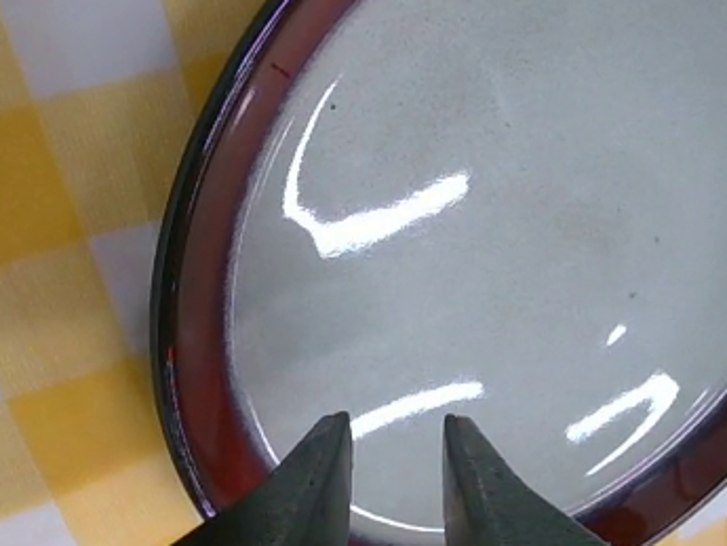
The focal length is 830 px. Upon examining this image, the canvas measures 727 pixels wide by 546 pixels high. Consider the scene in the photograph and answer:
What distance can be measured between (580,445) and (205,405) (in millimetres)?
116

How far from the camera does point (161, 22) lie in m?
0.14

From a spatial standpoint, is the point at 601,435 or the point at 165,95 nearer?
the point at 165,95

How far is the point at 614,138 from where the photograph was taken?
0.609 feet

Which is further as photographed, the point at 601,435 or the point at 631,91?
the point at 601,435

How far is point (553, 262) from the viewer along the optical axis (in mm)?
194

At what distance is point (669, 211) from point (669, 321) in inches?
1.34

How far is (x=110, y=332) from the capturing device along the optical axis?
0.16 m

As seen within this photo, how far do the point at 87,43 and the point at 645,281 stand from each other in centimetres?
14.2

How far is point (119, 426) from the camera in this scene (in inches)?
6.77

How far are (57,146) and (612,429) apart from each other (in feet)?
0.54

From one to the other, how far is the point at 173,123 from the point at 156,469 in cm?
7.6

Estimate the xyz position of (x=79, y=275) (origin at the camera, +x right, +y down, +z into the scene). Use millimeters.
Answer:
(-52, 1, 156)

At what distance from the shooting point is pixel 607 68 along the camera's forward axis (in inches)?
6.95

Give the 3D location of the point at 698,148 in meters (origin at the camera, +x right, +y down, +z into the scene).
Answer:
(0.081, -0.030, 0.197)

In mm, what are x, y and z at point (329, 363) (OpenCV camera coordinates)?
(-7, 20, 181)

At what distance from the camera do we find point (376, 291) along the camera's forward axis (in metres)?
0.18

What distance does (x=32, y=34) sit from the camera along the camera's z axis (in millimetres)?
136

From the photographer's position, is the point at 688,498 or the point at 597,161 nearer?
the point at 597,161

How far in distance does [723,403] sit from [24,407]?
0.633 ft

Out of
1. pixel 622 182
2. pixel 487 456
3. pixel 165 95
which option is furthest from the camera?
pixel 622 182

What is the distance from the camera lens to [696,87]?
189 millimetres

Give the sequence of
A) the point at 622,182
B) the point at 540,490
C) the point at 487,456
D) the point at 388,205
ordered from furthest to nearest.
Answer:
the point at 540,490, the point at 622,182, the point at 388,205, the point at 487,456
